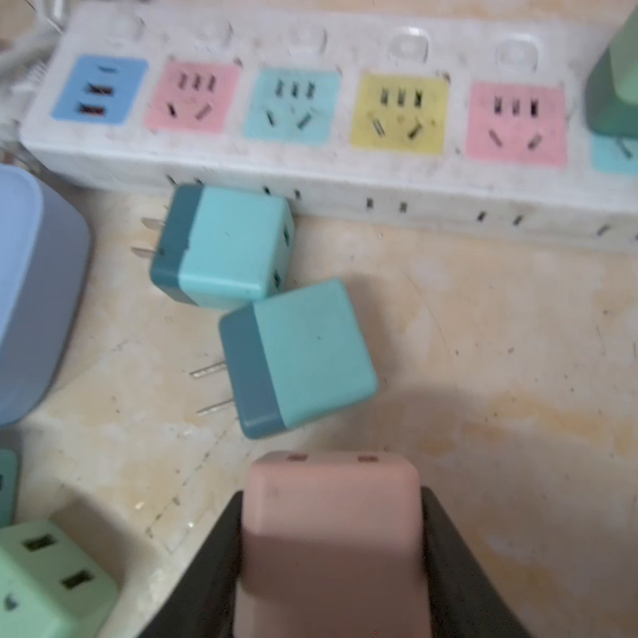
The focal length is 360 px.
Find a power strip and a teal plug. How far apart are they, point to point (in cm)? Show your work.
Power strip: pixel (383, 118), depth ≈ 13.4 cm
Teal plug: pixel (297, 360), depth ≈ 11.4 cm
Offset across the image ≈ 8.8 cm
Depth offset = 13.4 - 11.4 = 2.0 cm
Straight-line distance = sqrt(offset across the image^2 + depth offset^2) = sqrt(8.8^2 + 2.0^2) = 9.0 cm
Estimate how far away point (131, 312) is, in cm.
15.2
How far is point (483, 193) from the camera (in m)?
0.123
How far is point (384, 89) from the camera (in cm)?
13.8
